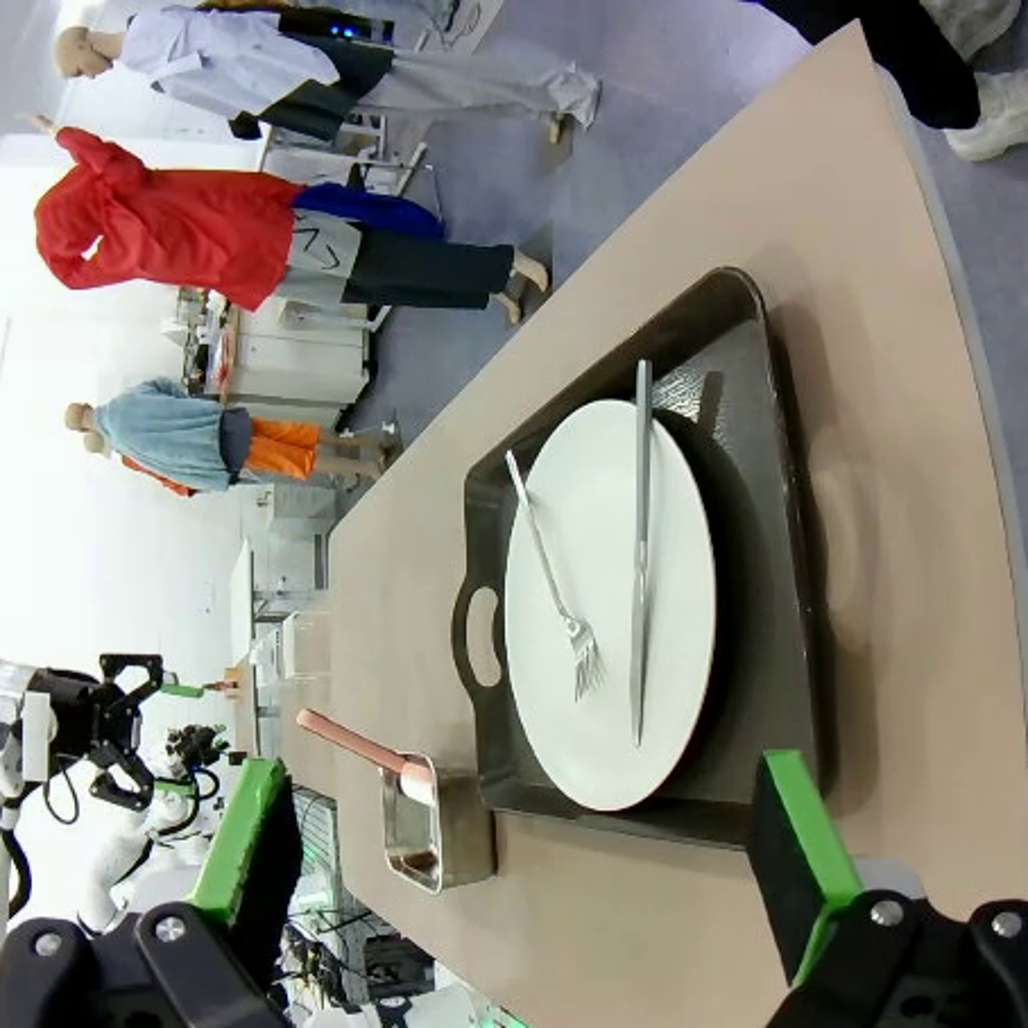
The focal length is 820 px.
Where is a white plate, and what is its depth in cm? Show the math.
Location: (580, 476)
Edges: (609, 401), (609, 809)
Apparent size = 809 - 401 = 408 px
True size ~ 25.5 cm
Distance = focal length * true size / apparent size = 820 * 25.5 / 408 = 51.2 cm
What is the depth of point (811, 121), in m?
0.378
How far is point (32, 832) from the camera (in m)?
3.880
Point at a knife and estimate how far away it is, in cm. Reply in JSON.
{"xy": [641, 374], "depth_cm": 46.0}
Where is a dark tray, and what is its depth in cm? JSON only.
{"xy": [723, 379], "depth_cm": 44.0}
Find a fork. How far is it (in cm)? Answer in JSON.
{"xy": [580, 639], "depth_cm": 54.6}
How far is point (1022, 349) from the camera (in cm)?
107.9
